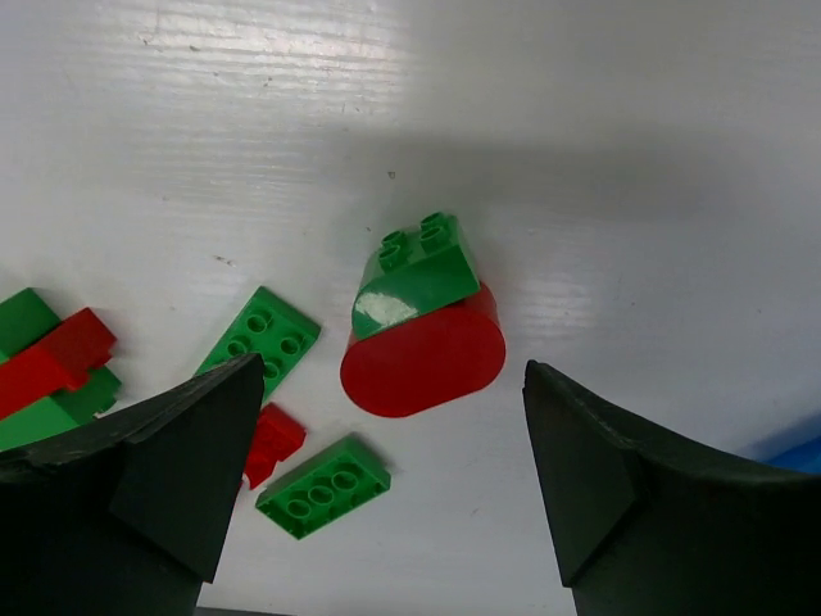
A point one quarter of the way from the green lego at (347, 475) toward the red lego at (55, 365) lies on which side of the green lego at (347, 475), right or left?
Left.
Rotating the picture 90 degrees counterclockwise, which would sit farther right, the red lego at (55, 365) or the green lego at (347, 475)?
The green lego.
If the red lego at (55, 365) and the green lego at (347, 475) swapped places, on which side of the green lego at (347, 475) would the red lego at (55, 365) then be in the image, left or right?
Right.
